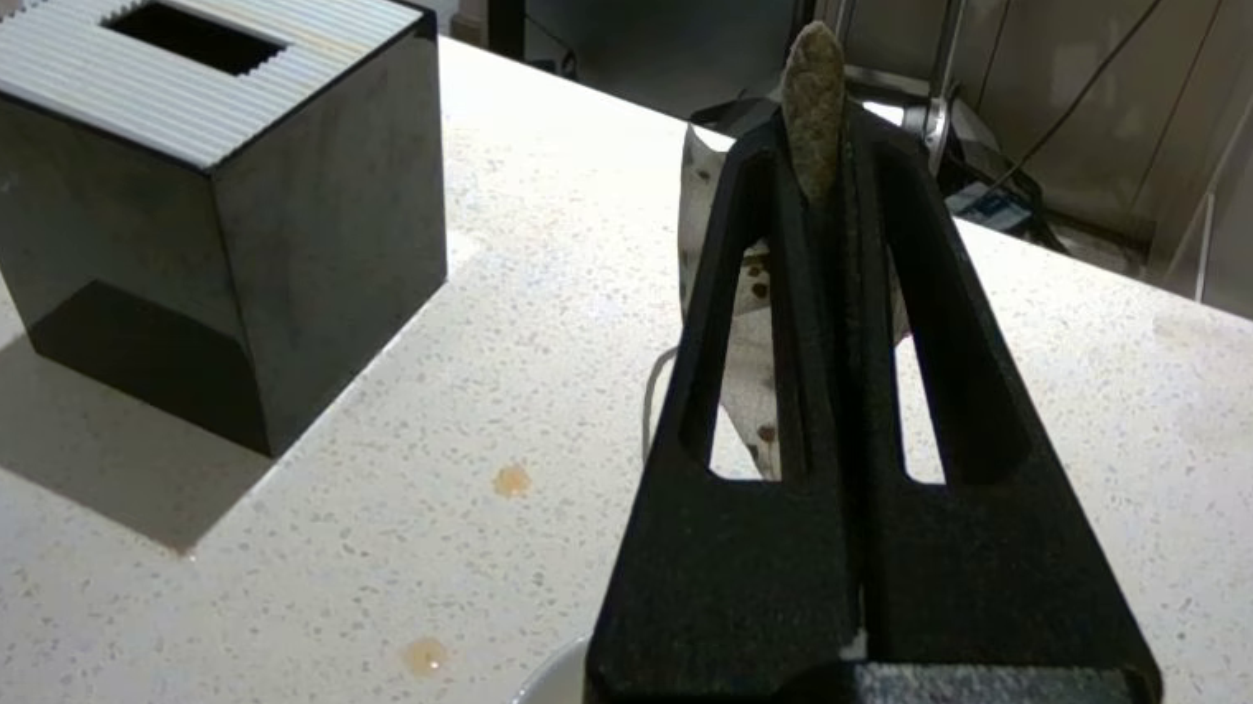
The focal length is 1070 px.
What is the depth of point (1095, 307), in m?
0.575
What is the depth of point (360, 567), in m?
0.413
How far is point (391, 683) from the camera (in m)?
0.379
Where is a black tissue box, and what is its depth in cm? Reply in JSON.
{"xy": [183, 112], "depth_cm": 37.7}
